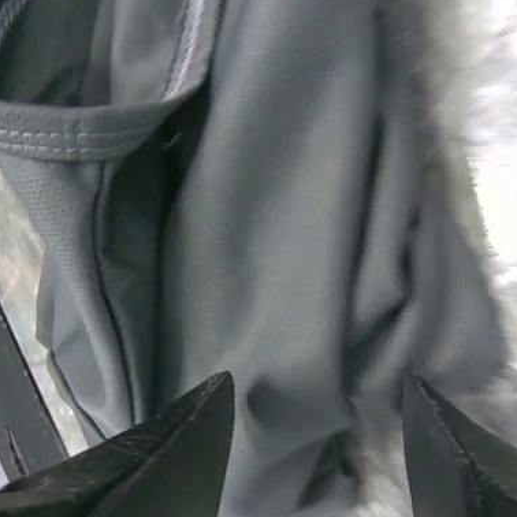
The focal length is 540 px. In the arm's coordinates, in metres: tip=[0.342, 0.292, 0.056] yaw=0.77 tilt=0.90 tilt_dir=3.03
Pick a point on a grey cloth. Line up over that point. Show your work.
Grey cloth: pixel (207, 151)
Where the gripper would land: (315, 385)
Gap right in the picture ≈ -0.022 m
Gap up in the picture ≈ 0.063 m
Picture right, in the arm's axes = (cos(yaw), sin(yaw)) = (cos(0.77), sin(0.77)) = (0.718, 0.696)
Picture up, in the arm's axes = (-sin(yaw), cos(yaw)) = (-0.696, 0.718)
Move = gap right × picture right + gap up × picture up = -0.022 × (0.718, 0.696) + 0.063 × (-0.696, 0.718) = (-0.060, 0.030) m
Target = tip + move = (0.342, 0.292) + (-0.060, 0.030) = (0.282, 0.322) m
Length of the move = √((-0.060)² + 0.030²) = 0.067 m
Lined up before the move (within 0.02 m)? 0.067 ≥ 0.02, so no
